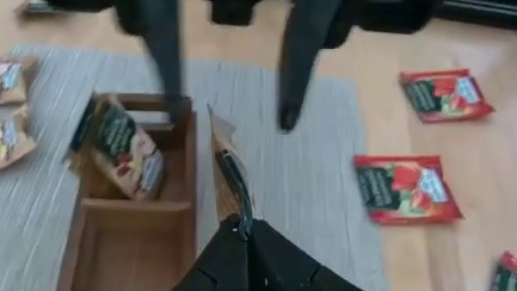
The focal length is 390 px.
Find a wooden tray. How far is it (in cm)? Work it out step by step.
Pixel: (130, 247)
Endpoints: (77, 198), (193, 222)
Apparent span = sqrt((193 - 77)^2 + (222 - 198)^2) = 118 px
Physical span ≈ 7.6 cm
Distance = focal length * physical span / apparent span = 390 * 7.6 / 118 = 25.1 cm
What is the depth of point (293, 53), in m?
0.134
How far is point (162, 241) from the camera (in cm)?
27.7
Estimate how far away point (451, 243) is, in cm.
29.7
